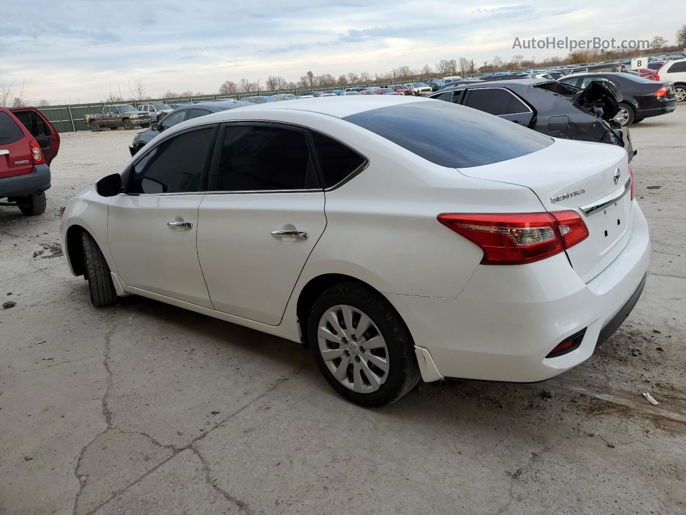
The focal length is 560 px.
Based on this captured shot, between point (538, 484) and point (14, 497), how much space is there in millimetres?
2391

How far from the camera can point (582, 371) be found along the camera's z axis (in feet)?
10.8

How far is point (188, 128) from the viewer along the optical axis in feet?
12.7

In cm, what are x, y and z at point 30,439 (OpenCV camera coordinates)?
(-171, 100, 305)

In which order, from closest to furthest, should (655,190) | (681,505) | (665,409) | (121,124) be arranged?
(681,505) → (665,409) → (655,190) → (121,124)

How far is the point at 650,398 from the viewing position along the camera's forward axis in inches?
116

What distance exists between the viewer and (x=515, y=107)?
862cm

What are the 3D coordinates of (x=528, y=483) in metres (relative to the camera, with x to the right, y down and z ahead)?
(0.81, 0.98, 2.42)

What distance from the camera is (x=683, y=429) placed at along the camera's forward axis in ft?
8.82

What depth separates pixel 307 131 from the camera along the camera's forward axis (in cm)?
312

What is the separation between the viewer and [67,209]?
4934 millimetres

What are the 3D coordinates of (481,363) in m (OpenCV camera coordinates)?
(0.62, 0.48, 2.51)

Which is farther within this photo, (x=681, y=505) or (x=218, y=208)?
(x=218, y=208)

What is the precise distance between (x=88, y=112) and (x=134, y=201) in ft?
155

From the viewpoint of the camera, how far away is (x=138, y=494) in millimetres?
2545

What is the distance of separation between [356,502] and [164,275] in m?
2.29

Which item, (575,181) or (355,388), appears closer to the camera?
(575,181)

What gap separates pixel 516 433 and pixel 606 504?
577mm

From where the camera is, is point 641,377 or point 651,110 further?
point 651,110

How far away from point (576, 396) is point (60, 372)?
329 cm

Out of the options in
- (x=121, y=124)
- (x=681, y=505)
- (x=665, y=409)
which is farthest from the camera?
(x=121, y=124)

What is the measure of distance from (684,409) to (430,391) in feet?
4.24

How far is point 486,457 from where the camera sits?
2.62 metres
